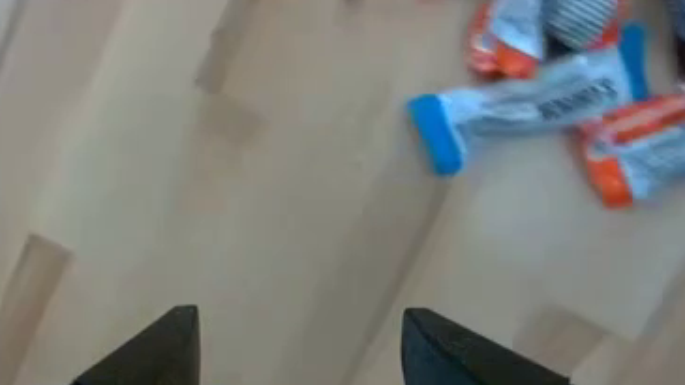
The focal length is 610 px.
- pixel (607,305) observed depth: 11 inches
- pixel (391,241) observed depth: 11 inches
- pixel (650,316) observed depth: 11 inches
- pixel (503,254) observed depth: 11 inches
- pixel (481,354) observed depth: 3 inches
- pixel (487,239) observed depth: 11 inches
